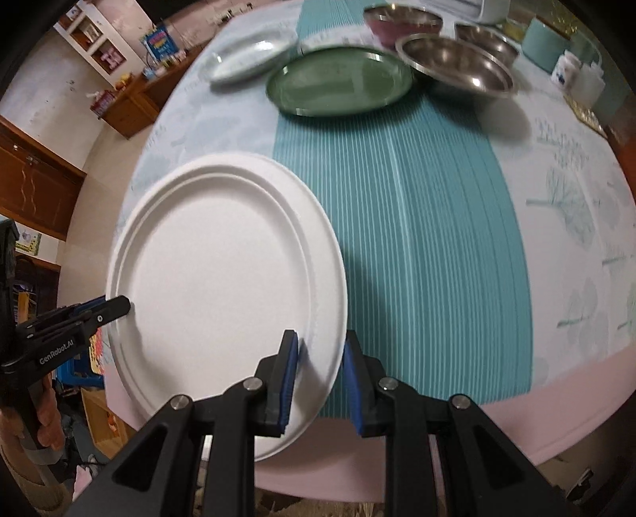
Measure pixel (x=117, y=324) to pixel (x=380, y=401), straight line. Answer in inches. 9.2 in
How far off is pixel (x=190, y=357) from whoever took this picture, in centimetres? 15.2 cm
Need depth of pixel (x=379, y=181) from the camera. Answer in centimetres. 19.3 cm
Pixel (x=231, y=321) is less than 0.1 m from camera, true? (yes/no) No
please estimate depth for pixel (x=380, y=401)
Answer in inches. 2.9 in
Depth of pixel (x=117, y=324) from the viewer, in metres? 0.168 m
